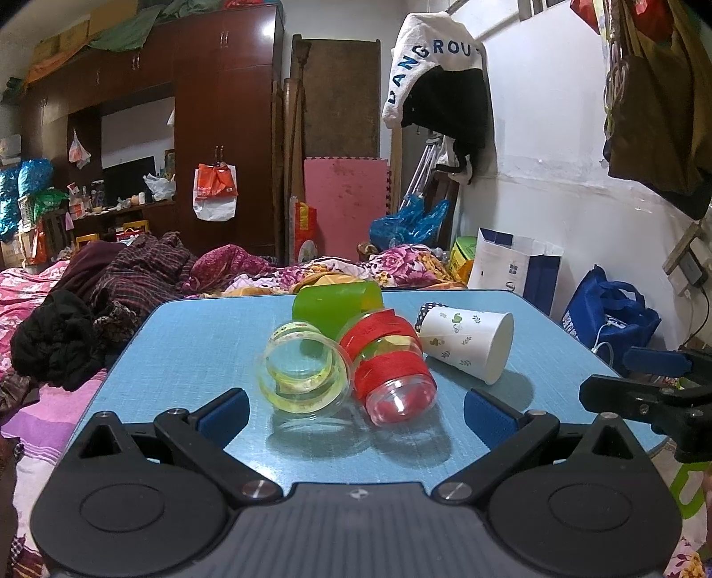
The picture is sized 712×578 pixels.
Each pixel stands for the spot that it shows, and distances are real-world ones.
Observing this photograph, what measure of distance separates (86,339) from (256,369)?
782 millimetres

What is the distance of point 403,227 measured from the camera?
1.562 metres

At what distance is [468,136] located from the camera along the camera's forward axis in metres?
1.185

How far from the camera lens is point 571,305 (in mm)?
689

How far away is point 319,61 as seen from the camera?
7.271ft

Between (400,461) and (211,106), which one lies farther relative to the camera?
(211,106)

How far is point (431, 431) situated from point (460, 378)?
0.084 m

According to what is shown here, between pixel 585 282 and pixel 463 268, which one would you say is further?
pixel 463 268

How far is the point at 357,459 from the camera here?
0.219m

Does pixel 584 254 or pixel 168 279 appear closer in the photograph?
pixel 584 254

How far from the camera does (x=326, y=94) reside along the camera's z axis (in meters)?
2.353

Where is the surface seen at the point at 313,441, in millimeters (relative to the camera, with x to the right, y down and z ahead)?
(-32, 92, 232)

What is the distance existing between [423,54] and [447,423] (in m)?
1.366

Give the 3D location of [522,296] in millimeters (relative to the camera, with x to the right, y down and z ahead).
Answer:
(441, -58, 801)

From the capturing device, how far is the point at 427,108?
111.9cm

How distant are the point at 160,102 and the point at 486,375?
10.753ft

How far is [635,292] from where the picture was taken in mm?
560

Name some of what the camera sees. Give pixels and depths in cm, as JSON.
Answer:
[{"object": "green cup", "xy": [334, 307], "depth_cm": 32.5}, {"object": "blue table", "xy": [192, 338], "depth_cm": 34.7}]
